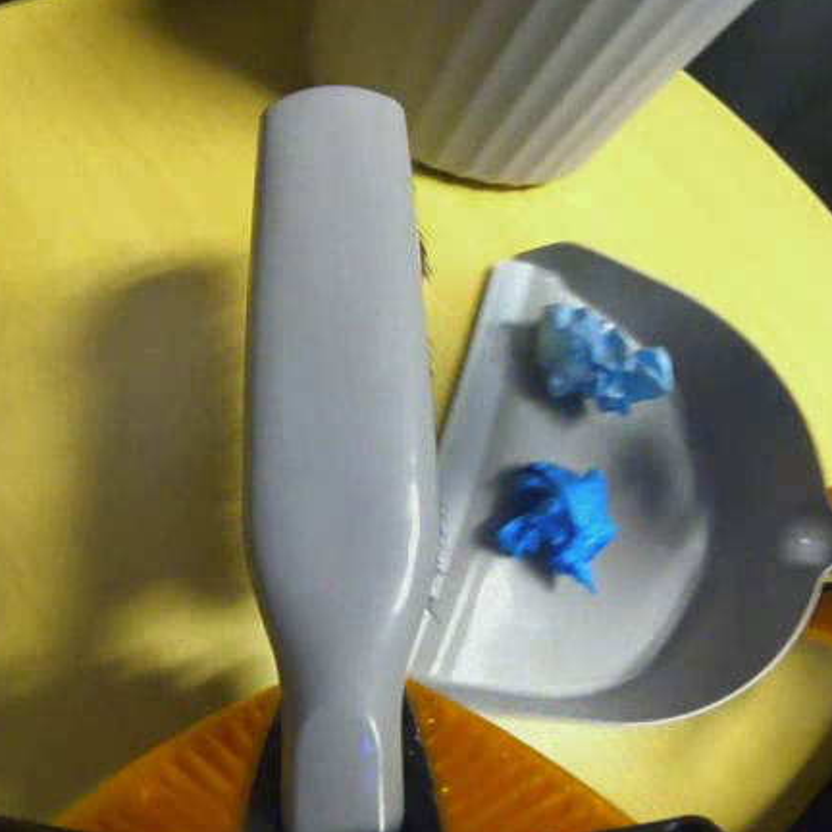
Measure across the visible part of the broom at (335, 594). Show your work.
True size: about 3.0 cm
Edges: (259, 594), (422, 594)
Apparent size = 422 - 259 = 163 px
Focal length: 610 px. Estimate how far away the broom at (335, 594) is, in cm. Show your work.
Distance = focal length * true size / apparent size = 610 * 3.0 / 163 = 11.2 cm
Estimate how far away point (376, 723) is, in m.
0.098
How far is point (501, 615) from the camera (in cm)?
22.3
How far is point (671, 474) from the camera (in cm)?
25.9
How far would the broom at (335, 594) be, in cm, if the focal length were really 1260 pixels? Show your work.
Distance = focal length * true size / apparent size = 1260 * 3.0 / 163 = 23.2 cm
